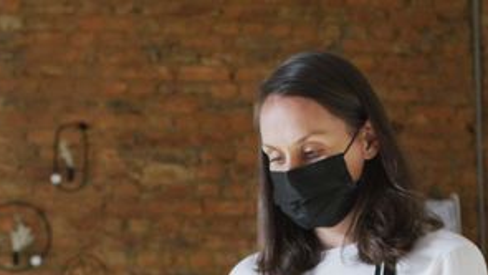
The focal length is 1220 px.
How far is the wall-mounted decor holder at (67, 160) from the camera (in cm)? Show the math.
Edges: (72, 120), (69, 191)
Real size ≈ 36.7 cm
Size in the image = √((72 - 69)² + (191 - 120)²) = 71 px
Distance from the camera = focal length · real size / size in the image = 1220 · 36.7 / 71 = 630.6 cm
